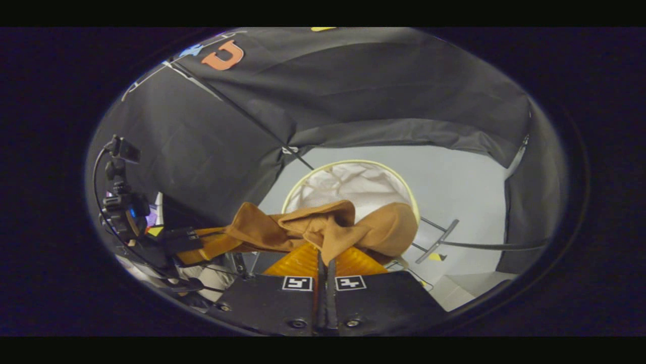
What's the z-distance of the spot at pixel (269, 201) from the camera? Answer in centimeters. 111.8 cm
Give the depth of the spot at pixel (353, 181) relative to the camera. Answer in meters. 0.547 m
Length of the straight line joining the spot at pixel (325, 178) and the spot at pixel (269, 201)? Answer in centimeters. 73.5 cm
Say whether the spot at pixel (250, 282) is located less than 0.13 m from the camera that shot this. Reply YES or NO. YES
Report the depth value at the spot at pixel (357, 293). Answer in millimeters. 60 mm
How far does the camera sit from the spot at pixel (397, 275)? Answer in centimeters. 7.1 cm
